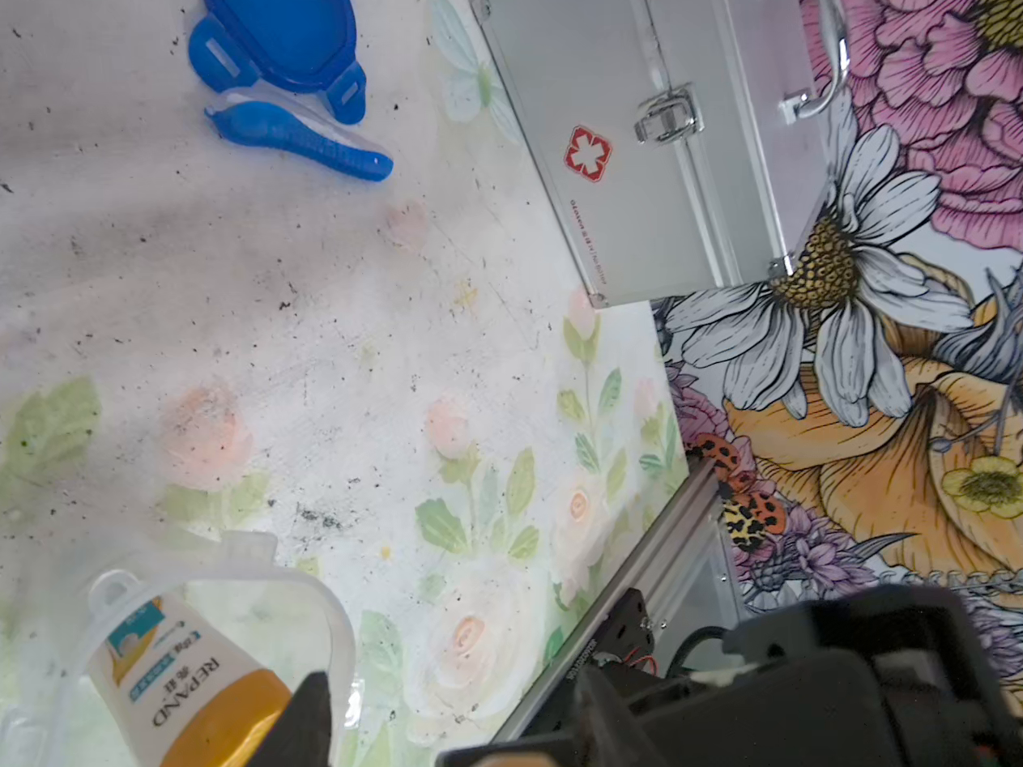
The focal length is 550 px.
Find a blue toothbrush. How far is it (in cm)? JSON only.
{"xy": [303, 142], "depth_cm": 29.9}
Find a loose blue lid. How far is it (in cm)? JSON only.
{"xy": [277, 2], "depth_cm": 29.8}
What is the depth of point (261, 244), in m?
0.294
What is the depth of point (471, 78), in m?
0.405
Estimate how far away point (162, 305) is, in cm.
26.0
